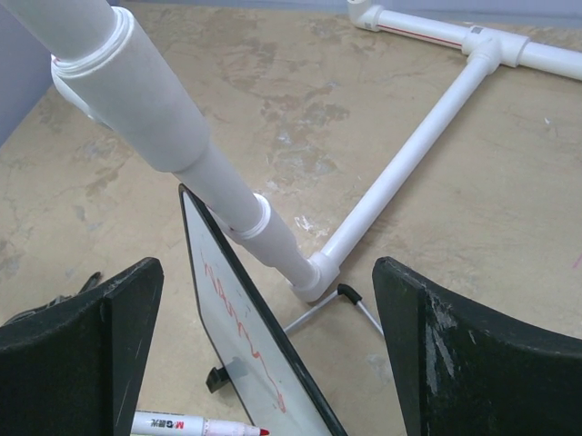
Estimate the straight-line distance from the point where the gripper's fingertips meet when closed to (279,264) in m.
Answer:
0.156

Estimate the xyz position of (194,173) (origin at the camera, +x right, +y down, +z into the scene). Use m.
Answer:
(-0.047, -0.021, 0.187)

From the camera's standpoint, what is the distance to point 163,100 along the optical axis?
0.490 feet

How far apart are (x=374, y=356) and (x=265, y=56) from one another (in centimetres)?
46.3

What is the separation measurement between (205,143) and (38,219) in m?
0.534

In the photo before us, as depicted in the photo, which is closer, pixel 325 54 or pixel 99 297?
pixel 99 297

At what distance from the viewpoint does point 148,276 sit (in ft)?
0.426

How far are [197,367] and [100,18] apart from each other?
0.366 meters

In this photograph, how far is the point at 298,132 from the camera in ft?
1.715

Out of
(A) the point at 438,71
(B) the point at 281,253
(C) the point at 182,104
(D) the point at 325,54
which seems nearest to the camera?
(C) the point at 182,104

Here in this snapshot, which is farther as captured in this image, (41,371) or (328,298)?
(328,298)

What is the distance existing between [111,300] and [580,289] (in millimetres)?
396

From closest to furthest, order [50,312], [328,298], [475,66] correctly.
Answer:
1. [50,312]
2. [328,298]
3. [475,66]

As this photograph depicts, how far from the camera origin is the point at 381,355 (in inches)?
14.65

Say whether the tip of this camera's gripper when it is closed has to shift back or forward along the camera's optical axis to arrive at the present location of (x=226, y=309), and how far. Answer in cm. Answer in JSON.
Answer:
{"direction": "forward", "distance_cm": 12.3}

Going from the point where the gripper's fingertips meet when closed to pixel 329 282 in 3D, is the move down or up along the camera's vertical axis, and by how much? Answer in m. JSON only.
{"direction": "down", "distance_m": 0.037}

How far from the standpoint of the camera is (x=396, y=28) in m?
0.541

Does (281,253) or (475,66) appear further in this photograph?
(475,66)

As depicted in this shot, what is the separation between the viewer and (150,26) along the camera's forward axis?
742mm

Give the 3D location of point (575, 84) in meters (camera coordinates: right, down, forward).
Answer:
(0.312, -0.147, 0.448)

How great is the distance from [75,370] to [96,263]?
481 mm

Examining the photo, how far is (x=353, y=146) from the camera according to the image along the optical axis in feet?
1.604

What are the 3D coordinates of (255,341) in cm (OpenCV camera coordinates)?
(-2.1, 7.2, 22.9)

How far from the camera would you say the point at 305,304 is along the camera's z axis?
0.412 metres

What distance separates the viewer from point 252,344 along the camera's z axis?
24.0 centimetres

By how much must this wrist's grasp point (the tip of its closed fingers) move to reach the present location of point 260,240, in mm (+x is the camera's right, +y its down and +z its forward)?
(-11, -14, 111)

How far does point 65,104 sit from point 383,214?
614mm
